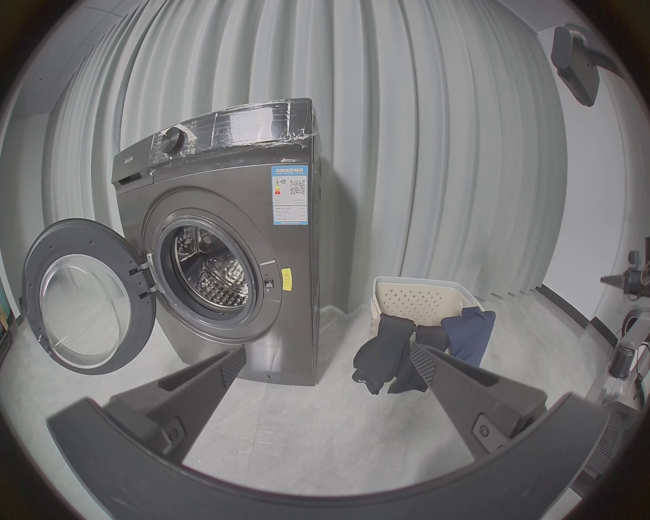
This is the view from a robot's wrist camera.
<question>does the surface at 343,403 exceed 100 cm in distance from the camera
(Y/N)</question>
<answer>N</answer>
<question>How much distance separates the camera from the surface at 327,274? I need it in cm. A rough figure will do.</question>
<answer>In this image, the depth of the surface at 327,274 is roughly 93 cm.</answer>
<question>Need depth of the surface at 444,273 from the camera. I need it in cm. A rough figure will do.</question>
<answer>From where the picture was taken, the surface at 444,273 is about 92 cm away.</answer>
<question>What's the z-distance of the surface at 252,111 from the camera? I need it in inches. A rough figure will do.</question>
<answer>The surface at 252,111 appears at a camera distance of 10 in.</answer>
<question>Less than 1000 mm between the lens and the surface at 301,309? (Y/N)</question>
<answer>Y</answer>
